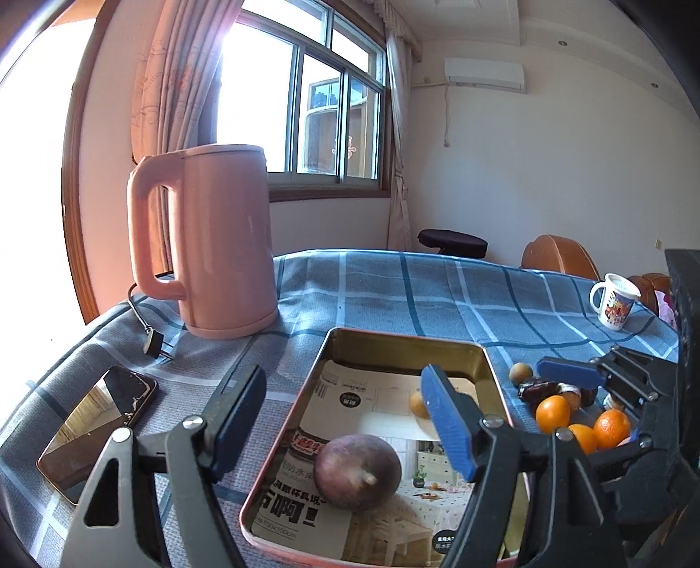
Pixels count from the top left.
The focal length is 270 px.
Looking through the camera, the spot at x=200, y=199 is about 0.24 m away.
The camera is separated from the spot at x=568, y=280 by 0.43 m.
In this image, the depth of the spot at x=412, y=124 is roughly 2.18 m.
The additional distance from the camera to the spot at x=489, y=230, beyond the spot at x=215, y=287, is 1.90 m.
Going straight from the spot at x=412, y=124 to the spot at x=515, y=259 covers 1.65 m.
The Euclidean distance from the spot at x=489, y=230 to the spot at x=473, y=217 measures 0.19 m.
